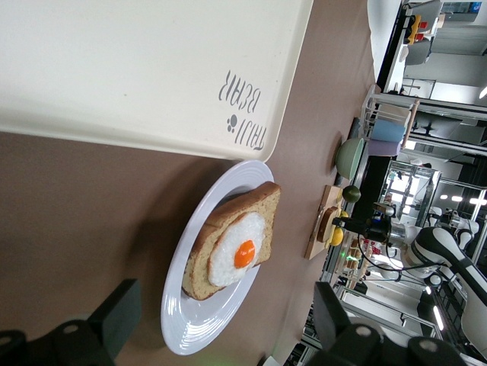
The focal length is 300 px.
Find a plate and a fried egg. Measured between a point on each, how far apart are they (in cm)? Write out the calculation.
Plate: pixel (192, 322), depth ~ 30.9 cm
Fried egg: pixel (236, 252), depth ~ 31.6 cm
Offset in the image plane ~ 8.6 cm
Depth offset = 31.6 - 30.9 = 0.7 cm
Straight-line distance = sqrt(offset in the image plane**2 + depth offset**2) = sqrt(8.6**2 + 0.7**2) = 8.6 cm
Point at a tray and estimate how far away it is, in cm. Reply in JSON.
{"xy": [176, 76], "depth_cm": 22.4}
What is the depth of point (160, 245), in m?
0.267
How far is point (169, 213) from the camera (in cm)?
26.5
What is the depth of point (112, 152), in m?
0.195
